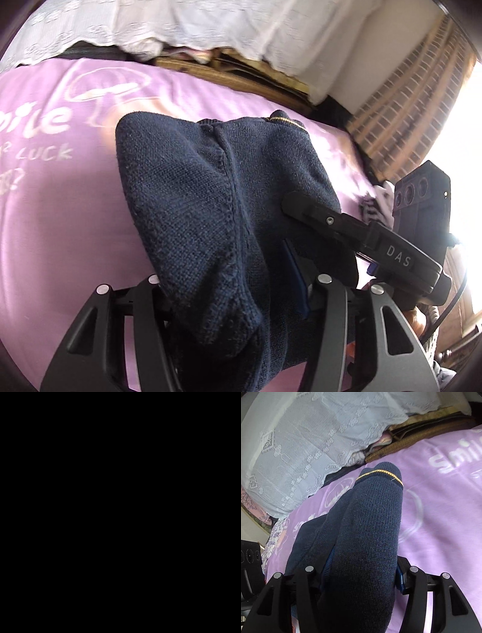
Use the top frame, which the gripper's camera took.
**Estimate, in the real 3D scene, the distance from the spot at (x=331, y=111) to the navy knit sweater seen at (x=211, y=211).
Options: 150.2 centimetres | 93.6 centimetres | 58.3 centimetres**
93.6 centimetres

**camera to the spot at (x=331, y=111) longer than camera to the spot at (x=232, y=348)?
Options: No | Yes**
Yes

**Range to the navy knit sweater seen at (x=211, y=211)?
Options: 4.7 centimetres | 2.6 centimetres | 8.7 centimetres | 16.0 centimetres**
8.7 centimetres

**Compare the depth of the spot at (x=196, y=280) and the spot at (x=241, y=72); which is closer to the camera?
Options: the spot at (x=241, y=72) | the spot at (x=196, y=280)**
the spot at (x=196, y=280)

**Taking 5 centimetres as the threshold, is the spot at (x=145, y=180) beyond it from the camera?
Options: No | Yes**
Yes

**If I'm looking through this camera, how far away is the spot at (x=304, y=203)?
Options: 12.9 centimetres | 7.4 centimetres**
12.9 centimetres

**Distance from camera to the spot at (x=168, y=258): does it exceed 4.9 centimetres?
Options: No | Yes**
Yes

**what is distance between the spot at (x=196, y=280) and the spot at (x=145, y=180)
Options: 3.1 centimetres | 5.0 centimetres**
5.0 centimetres

